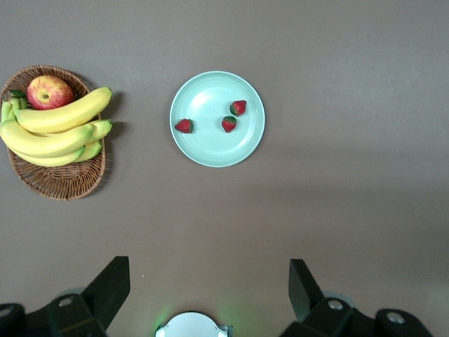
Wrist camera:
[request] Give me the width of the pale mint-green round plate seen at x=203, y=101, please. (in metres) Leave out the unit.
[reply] 0.199
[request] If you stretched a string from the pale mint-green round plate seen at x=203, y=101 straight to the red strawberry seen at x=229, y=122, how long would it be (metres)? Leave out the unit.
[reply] 0.076
